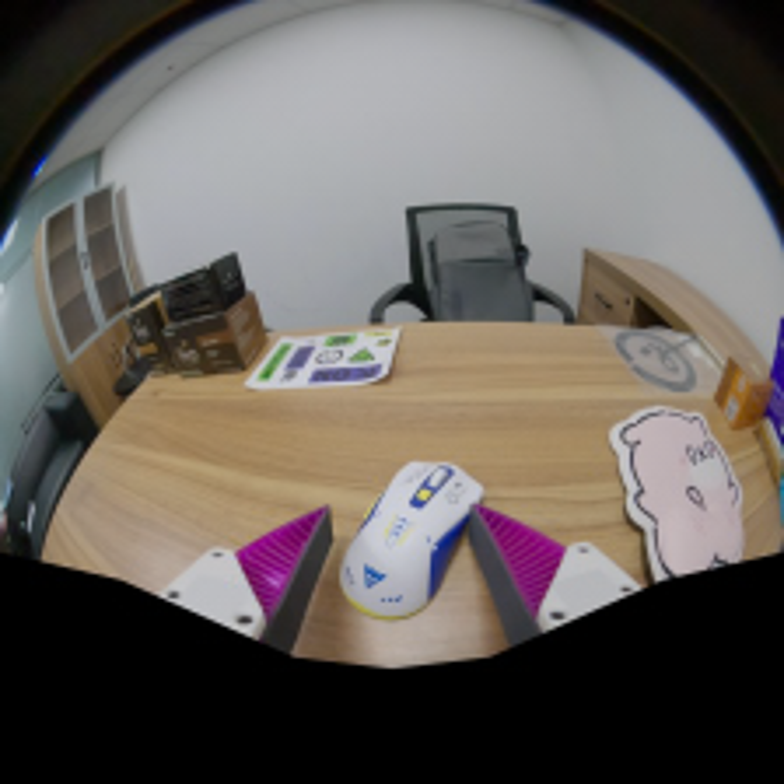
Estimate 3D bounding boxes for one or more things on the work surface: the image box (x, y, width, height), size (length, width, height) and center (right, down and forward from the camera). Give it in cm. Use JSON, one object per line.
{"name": "white computer mouse", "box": [340, 462, 143, 158], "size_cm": [10.1, 5.4, 4.7], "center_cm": [1.1, 9.2, 17.2]}

